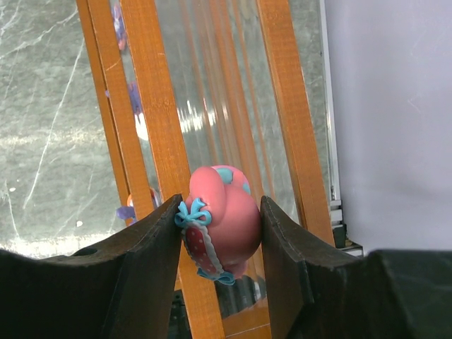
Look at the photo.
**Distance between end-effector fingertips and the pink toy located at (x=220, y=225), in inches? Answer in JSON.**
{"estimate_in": 1.2}

